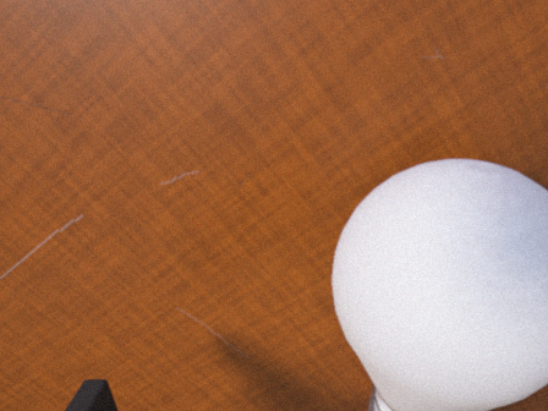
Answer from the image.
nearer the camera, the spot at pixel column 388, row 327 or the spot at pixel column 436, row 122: the spot at pixel column 388, row 327
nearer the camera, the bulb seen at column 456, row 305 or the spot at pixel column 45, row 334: the bulb seen at column 456, row 305
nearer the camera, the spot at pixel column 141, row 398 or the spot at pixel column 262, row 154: the spot at pixel column 262, row 154
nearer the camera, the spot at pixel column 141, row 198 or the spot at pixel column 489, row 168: the spot at pixel column 489, row 168
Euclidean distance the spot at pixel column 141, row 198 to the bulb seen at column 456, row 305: 9.1 cm
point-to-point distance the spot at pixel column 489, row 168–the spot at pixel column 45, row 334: 14.7 cm
